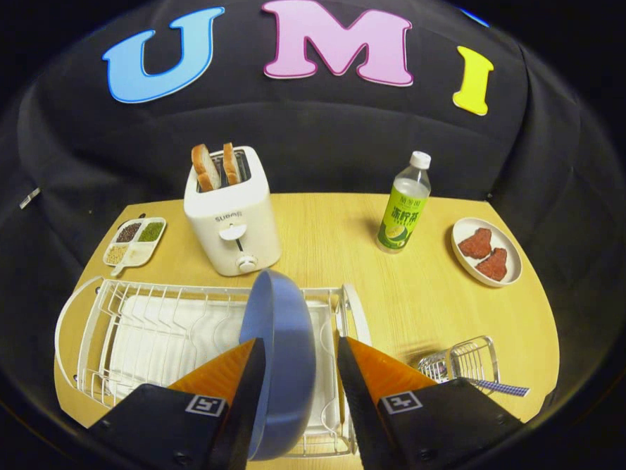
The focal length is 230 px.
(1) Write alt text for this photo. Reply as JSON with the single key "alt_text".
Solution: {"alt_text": "Fisheye view of a gripper over a wooden table with a white dish rack, a toaster with bread in it, a green-labelled bottle and a bowl of reddish-brown food, in front of a black cloth with colourful letters."}
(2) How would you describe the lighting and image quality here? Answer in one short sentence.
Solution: The scene is evenly lit and mostly clear, with fisheye distortion and dark corners.
(3) What's the distance from my viewpoint to the bottle at column 404, row 204, in inches? No need to be exact.
Solution: 13 inches
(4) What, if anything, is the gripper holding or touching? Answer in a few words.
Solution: A blue bowl or plate
(5) depth check: the toaster at column 233, row 218 vs the table at column 339, row 225, which is farther
Solution: the table
